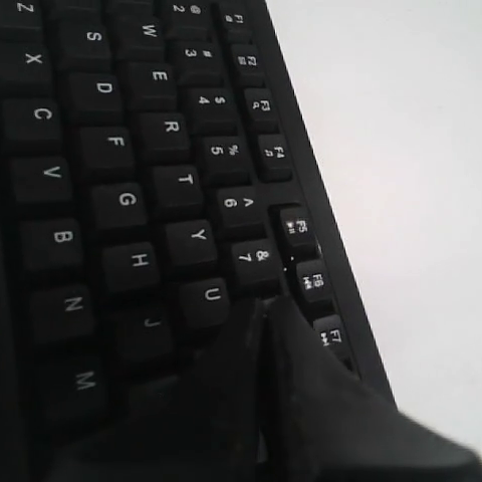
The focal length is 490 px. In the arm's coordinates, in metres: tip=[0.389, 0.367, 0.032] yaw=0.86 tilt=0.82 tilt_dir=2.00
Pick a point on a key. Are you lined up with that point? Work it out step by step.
Key: pixel (61, 315)
Where the gripper would land if it went straight down: (227, 367)
Error right in the picture ≈ -0.046 m
Error up in the picture ≈ 0.011 m
Picture right, in the arm's axes = (cos(yaw), sin(yaw)) = (cos(0.86), sin(0.86)) = (0.652, 0.758)
Picture up, in the arm's axes = (-sin(yaw), cos(yaw)) = (-0.758, 0.652)
Move = error right × picture right + error up × picture up = -0.046 × (0.652, 0.758) + 0.011 × (-0.758, 0.652) = (-0.038, -0.028) m
New position = tip + move = (0.389, 0.367) + (-0.038, -0.028) = (0.351, 0.339) m
Length of the move = √((-0.038)² + (-0.028)²) = 0.047 m
Lined up (within 0.02 m)? 0.047 ≥ 0.02, so no
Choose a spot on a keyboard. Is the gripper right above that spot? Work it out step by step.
Keyboard: pixel (131, 186)
Where the gripper would land if it went straight down: (227, 367)
Error right in the picture ≈ -0.032 m
Error up in the picture ≈ 0.050 m
Picture right, in the arm's axes = (cos(yaw), sin(yaw)) = (cos(0.86), sin(0.86)) = (0.652, 0.758)
Picture up, in the arm's axes = (-sin(yaw), cos(yaw)) = (-0.758, 0.652)
Move = error right × picture right + error up × picture up = -0.032 × (0.652, 0.758) + 0.050 × (-0.758, 0.652) = (-0.059, 0.008) m
New position = tip + move = (0.389, 0.367) + (-0.059, 0.008) = (0.330, 0.375) m
Length of the move = √((-0.059)² + 0.008²) = 0.060 m
Lined up (within 0.02 m)? 0.060 ≥ 0.02, so no
